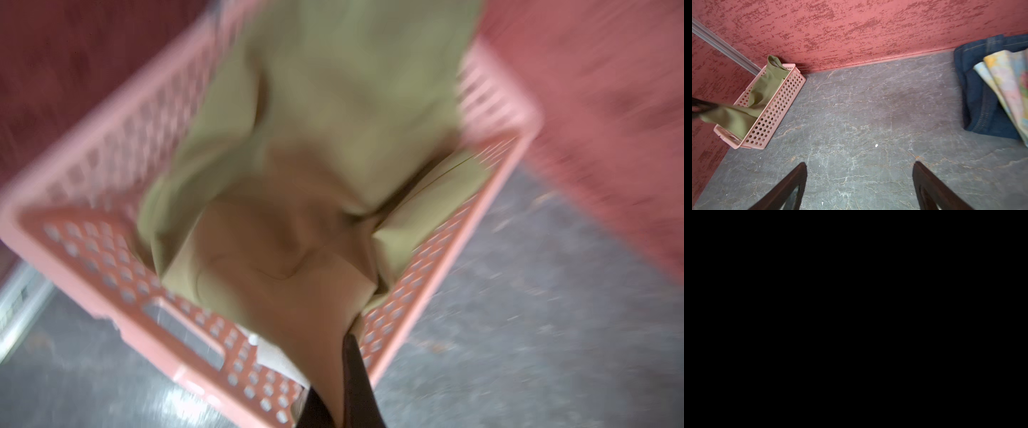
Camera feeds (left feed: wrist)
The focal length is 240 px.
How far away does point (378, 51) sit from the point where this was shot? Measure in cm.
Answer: I'd estimate 21.0 centimeters.
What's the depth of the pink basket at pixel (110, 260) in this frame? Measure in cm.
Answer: The depth is 17.2 centimeters.
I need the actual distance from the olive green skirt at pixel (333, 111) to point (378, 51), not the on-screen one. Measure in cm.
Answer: Best guess: 6.1 centimeters.
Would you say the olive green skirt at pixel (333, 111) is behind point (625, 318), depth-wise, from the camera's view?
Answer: Nope
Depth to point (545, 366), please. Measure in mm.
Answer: About 313 millimeters from the camera.
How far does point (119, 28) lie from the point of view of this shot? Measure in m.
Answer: Its depth is about 0.210 meters.
